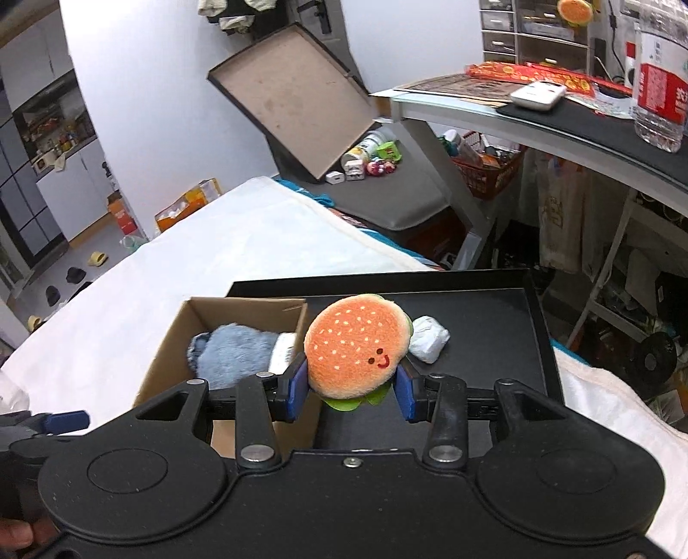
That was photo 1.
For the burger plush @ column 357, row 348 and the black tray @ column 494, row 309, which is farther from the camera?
black tray
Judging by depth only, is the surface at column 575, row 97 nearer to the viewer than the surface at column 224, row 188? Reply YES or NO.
YES
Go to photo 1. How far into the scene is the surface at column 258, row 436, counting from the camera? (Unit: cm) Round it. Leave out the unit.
6
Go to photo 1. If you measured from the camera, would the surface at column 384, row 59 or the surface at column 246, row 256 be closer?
surface at column 246, row 256
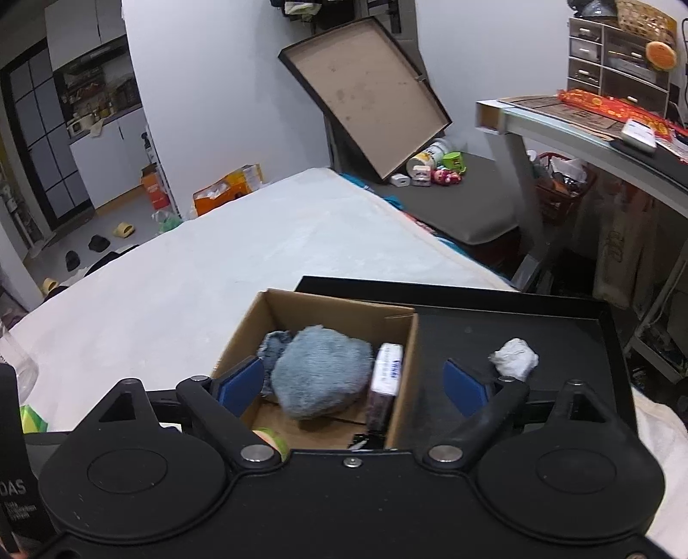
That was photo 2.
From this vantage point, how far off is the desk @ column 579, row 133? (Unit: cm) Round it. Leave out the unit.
23
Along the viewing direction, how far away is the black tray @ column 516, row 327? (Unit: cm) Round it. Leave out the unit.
33
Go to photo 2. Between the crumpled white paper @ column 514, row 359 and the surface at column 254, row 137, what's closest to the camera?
crumpled white paper @ column 514, row 359
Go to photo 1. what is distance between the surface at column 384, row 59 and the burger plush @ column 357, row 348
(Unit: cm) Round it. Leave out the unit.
94
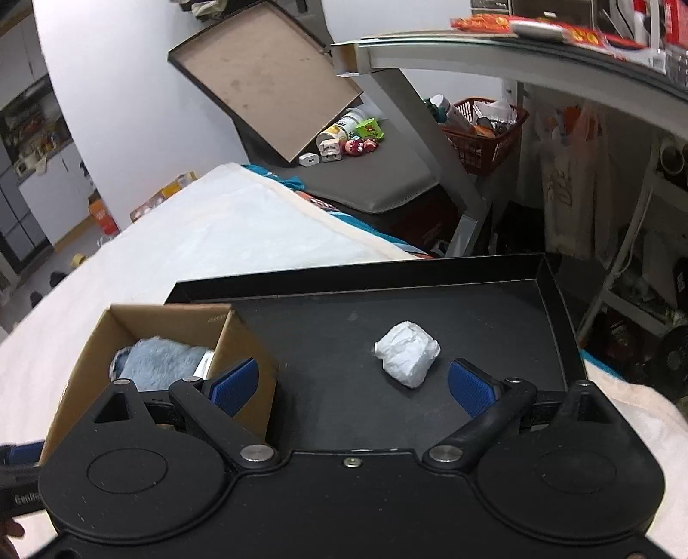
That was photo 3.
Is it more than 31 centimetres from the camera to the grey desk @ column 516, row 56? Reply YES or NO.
NO
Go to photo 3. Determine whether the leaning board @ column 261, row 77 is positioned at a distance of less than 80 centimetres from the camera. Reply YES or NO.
YES
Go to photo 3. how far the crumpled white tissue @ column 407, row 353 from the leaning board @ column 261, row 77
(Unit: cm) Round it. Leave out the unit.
67
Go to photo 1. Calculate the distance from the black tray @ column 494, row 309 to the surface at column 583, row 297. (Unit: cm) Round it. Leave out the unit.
48
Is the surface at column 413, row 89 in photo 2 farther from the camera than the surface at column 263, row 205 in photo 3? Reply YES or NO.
YES
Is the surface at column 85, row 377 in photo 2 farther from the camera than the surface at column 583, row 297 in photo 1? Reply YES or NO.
NO
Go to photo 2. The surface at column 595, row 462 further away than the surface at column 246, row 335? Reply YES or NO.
NO
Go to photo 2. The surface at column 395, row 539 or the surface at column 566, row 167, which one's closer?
surface at column 395, row 539
